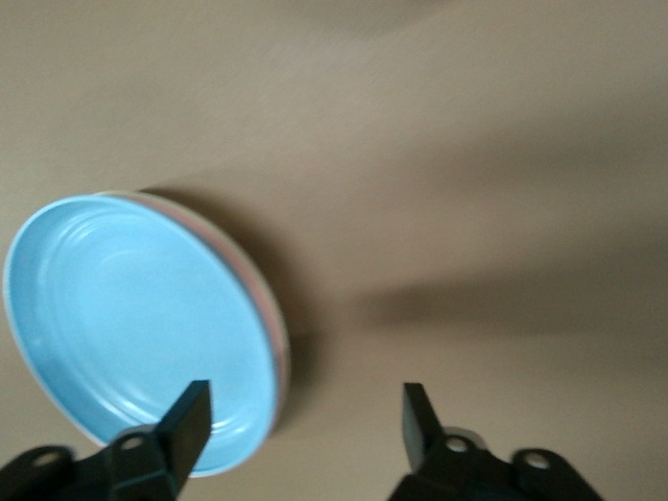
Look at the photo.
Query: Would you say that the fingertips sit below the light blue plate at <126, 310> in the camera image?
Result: yes
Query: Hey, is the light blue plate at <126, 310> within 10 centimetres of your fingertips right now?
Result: no
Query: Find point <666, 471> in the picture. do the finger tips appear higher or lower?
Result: higher
